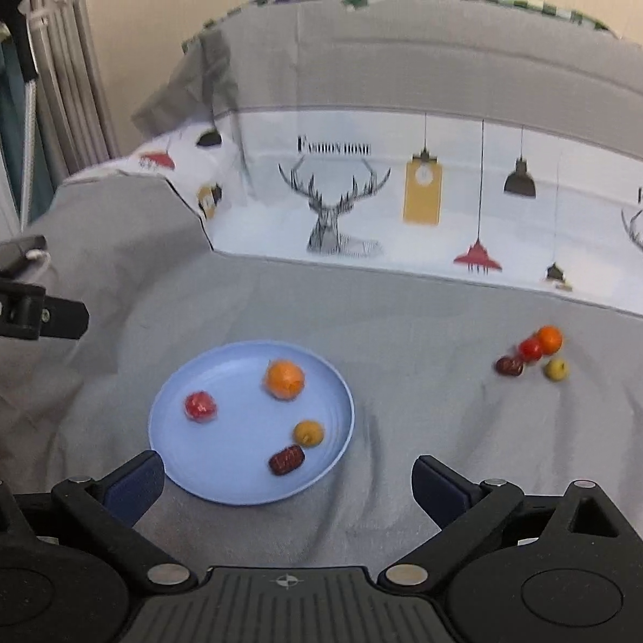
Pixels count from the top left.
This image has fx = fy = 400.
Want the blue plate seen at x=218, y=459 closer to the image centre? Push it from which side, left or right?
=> Left.
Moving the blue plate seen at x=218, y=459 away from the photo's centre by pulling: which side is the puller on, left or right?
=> Left.
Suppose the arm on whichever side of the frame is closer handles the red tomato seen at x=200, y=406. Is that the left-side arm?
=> Yes.
